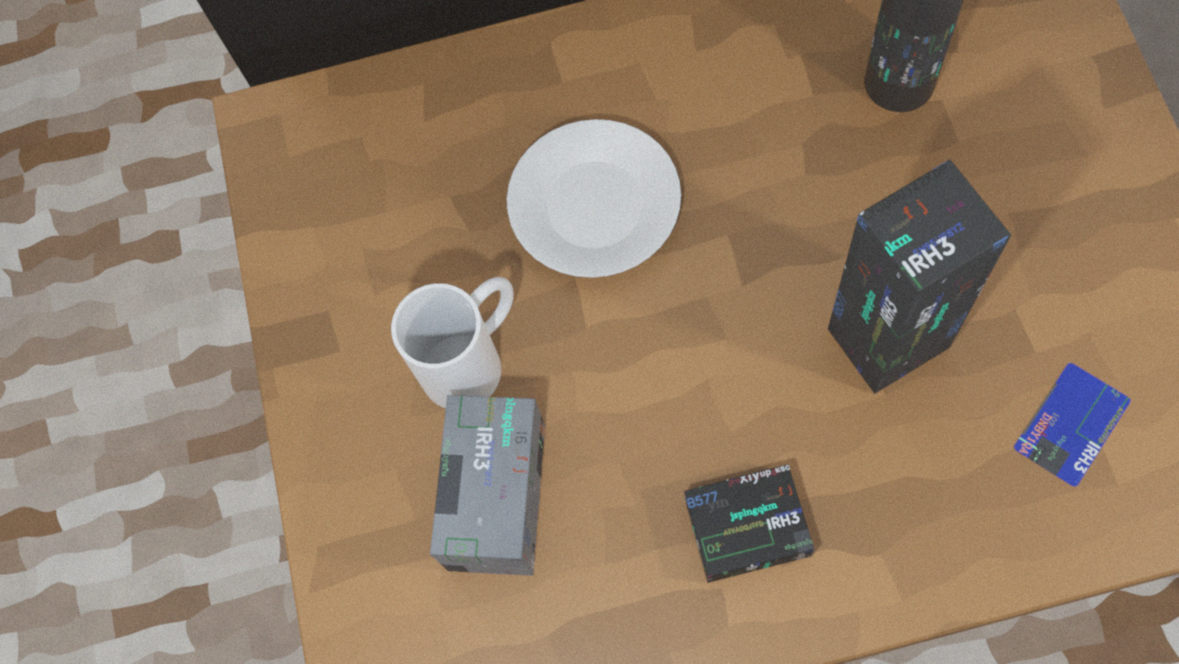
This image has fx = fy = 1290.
the mug @ (446, 334) depth: 1053 millimeters.
the box @ (748, 523)–the card @ (1072, 424) distance: 266 millimeters.
true distance the mug @ (446, 334) to the spot at pixel (947, 102): 468 millimeters.
point-to-point distance the spot at pixel (940, 179)–the spot at pixel (565, 141): 366 millimeters.
viewer distance to the card @ (1072, 424): 997 millimeters.
3D dist the spot at pixel (877, 9) to the spot at pixel (668, 602): 550 millimeters.
distance camera to the box @ (748, 523): 964 millimeters.
distance from the spot at pixel (946, 24) to the spot at pixel (109, 482): 1318 millimeters.
